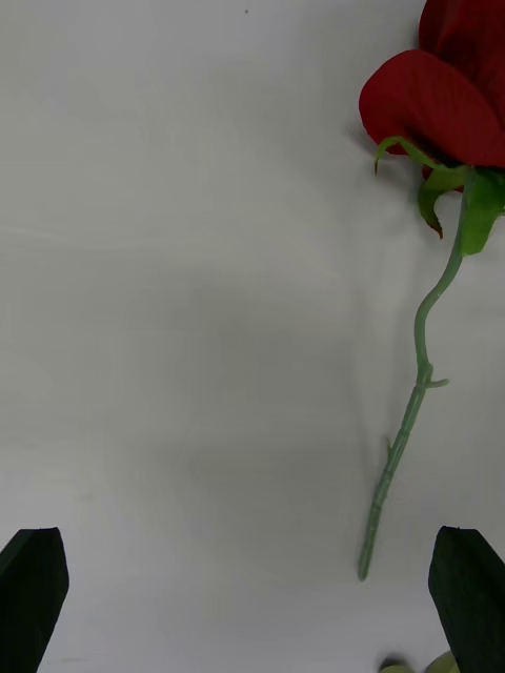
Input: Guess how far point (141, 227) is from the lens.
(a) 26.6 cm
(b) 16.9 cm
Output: (b) 16.9 cm
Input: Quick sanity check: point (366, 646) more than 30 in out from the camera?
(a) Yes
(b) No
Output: (b) No
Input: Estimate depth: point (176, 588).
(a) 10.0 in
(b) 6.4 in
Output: (a) 10.0 in
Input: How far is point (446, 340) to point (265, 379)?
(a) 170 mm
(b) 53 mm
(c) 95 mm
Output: (c) 95 mm
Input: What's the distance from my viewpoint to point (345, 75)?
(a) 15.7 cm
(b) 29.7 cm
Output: (a) 15.7 cm
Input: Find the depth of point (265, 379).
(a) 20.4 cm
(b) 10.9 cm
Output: (a) 20.4 cm
